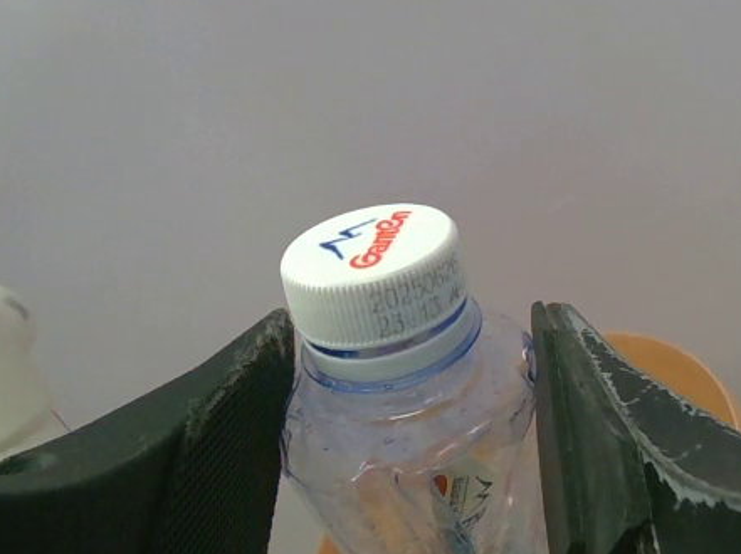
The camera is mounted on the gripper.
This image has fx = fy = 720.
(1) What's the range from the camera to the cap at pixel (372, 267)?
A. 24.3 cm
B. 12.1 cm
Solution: B. 12.1 cm
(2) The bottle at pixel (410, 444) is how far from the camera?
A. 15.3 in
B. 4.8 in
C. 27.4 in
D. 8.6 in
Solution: B. 4.8 in
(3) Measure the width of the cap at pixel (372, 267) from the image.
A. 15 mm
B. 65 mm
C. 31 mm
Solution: C. 31 mm
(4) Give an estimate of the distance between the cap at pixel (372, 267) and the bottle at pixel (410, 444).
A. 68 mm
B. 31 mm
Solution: B. 31 mm
